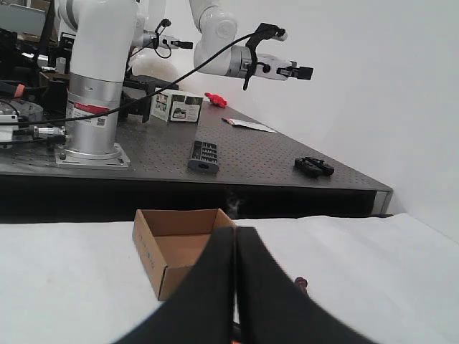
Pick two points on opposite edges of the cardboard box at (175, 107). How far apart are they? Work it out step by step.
Actual size: about 10.2 cm
Edges: (173, 121), (179, 90)
Size in the image = sqrt((179 - 173)^2 + (121 - 90)^2) = 32 px
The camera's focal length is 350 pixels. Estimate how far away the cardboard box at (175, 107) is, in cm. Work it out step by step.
Distance from the camera = focal length * actual size / size in the image = 350 * 10.2 / 32 = 111.6 cm
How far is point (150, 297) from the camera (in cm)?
44.5
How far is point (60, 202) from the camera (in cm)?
61.3
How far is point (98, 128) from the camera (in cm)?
67.2
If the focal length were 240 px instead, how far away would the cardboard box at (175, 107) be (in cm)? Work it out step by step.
Distance from the camera = focal length * actual size / size in the image = 240 * 10.2 / 32 = 76.5 cm
